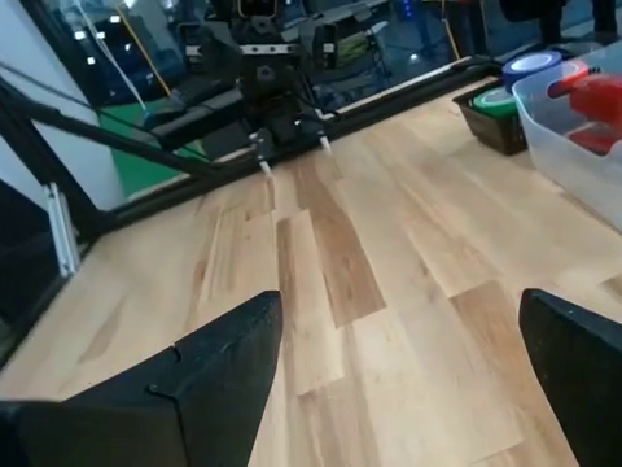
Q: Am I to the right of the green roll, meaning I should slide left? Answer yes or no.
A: no
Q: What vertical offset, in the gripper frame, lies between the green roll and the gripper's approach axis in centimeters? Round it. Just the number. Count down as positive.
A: -3
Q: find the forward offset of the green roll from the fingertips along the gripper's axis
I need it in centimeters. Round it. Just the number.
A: 39
